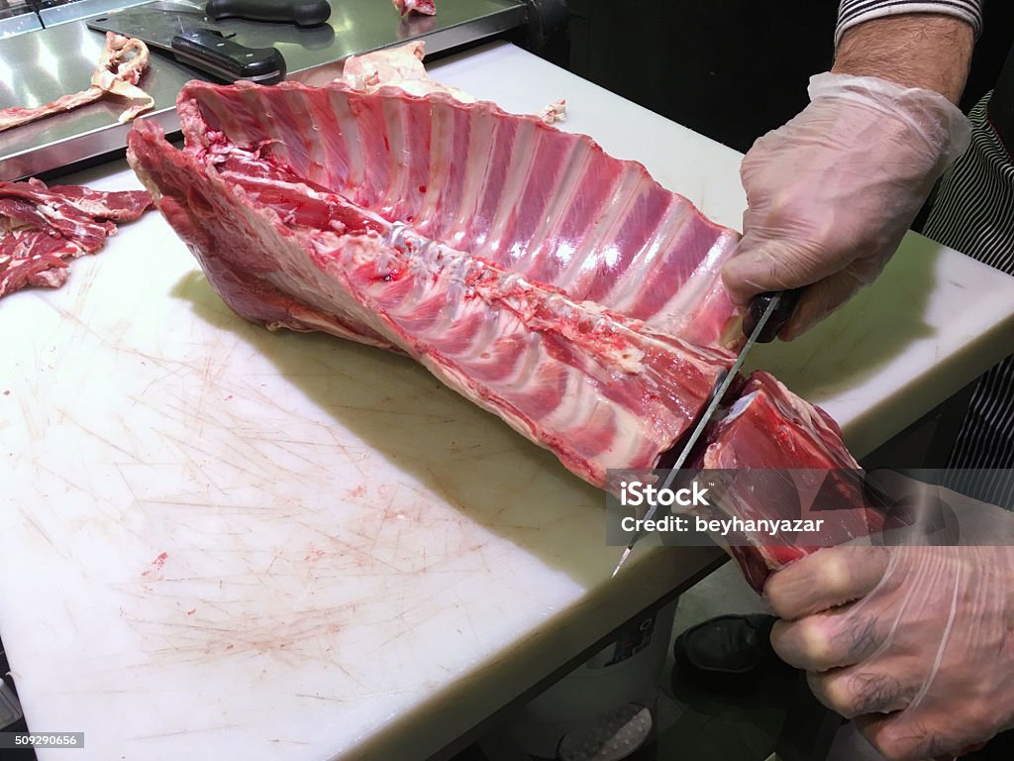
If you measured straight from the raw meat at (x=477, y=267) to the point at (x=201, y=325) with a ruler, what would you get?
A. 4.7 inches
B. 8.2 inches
B

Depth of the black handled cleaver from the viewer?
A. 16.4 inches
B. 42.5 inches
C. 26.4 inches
B

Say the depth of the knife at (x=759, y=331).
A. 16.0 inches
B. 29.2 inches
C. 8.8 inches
B

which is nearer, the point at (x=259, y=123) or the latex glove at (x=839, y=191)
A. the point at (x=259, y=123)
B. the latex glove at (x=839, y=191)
B

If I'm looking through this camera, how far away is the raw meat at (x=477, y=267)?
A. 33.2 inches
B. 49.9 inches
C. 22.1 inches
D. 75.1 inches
A

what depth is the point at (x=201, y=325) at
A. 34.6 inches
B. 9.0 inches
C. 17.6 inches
A

